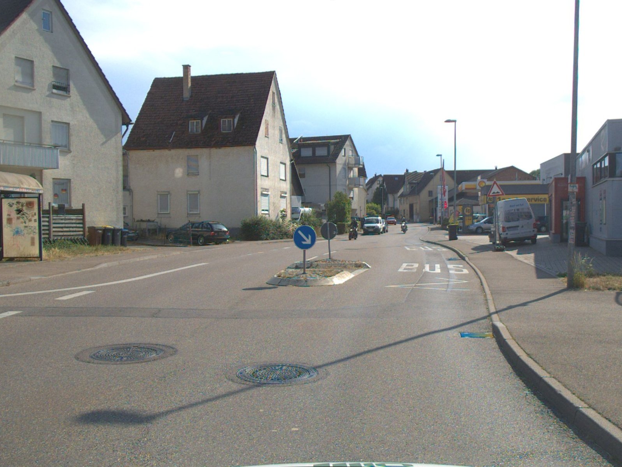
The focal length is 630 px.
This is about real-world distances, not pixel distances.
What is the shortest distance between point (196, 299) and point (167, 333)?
3756 millimetres

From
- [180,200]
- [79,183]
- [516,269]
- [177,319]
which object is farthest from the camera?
[180,200]

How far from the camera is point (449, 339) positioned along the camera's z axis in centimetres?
851

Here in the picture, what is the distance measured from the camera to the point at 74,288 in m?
14.4

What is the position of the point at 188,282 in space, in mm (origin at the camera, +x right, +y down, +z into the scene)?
(-3087, 1174, 15901)

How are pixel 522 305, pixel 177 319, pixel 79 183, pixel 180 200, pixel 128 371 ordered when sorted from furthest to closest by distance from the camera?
1. pixel 180 200
2. pixel 79 183
3. pixel 522 305
4. pixel 177 319
5. pixel 128 371

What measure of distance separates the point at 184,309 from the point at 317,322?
273 cm

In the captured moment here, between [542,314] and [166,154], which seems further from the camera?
[166,154]

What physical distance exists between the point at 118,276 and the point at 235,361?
1085 cm

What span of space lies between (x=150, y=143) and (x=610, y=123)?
34876 mm

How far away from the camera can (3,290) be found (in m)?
14.2

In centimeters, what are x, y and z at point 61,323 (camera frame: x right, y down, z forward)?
(-382, 132, 972)

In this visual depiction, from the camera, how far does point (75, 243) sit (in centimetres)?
2707

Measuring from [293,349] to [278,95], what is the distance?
46315mm

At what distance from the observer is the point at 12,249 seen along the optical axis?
2091 cm

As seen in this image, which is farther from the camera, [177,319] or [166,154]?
[166,154]

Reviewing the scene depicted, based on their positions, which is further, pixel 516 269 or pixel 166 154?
pixel 166 154

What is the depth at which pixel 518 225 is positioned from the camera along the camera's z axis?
108ft

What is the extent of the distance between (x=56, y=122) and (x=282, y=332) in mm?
26189

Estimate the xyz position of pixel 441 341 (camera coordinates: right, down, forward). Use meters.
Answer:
(1.73, 1.37, 8.30)

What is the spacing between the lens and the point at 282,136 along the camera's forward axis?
5355 cm

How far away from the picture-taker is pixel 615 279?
15201mm

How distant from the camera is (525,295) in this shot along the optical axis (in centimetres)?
1319
